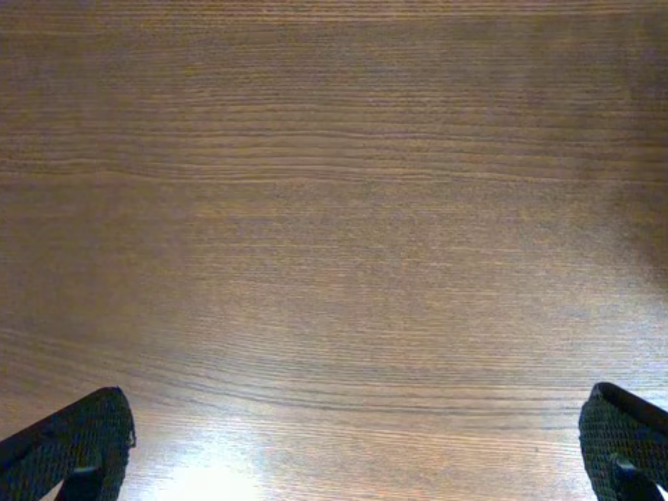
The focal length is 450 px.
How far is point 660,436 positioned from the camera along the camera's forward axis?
6.9 cm

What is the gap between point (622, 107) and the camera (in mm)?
270

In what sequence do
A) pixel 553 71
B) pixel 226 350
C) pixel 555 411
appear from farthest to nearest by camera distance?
pixel 226 350 > pixel 555 411 > pixel 553 71

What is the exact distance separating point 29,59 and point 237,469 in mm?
342

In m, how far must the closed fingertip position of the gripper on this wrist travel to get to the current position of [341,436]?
0.255

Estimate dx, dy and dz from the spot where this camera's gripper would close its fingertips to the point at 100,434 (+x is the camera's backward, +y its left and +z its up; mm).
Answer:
(9, 49, 0)

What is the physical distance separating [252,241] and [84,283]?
5.48 inches

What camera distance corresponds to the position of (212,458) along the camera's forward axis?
35.1 centimetres

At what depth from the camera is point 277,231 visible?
0.322m

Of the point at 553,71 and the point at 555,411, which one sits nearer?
the point at 553,71

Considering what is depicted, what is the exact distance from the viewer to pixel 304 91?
30.8cm

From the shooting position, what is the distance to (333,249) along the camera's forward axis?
12.42 inches

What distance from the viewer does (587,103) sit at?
10.78 inches

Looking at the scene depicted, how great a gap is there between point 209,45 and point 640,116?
0.288 metres

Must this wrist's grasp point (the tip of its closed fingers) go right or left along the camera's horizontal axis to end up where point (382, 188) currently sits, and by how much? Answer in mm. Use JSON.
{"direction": "right", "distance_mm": 27}

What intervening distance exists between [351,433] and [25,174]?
31.2 cm

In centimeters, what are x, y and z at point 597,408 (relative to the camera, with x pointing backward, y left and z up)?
(-8.7, -5.3, -3.2)

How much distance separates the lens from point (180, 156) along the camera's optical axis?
330mm

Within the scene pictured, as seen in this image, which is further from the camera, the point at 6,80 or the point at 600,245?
the point at 6,80

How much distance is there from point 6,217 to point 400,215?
303 millimetres

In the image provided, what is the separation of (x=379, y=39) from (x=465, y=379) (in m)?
0.236

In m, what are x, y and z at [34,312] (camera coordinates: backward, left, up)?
(-0.367, 0.234, -0.049)

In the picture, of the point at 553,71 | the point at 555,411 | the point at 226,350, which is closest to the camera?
the point at 553,71

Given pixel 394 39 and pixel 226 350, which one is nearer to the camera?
pixel 394 39

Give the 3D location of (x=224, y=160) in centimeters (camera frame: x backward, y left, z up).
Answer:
(-32.4, 7.6, 6.3)

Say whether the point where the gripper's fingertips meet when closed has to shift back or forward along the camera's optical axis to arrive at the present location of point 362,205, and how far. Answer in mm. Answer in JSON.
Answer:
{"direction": "forward", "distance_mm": 213}

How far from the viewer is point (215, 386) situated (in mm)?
344
